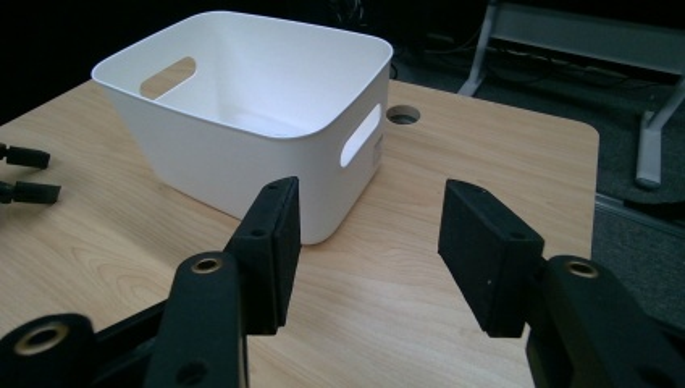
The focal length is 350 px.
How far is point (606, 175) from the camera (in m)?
1.25
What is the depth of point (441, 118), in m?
0.49
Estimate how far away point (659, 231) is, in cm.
107.8
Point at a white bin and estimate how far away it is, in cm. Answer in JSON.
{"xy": [272, 115], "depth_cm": 49.2}
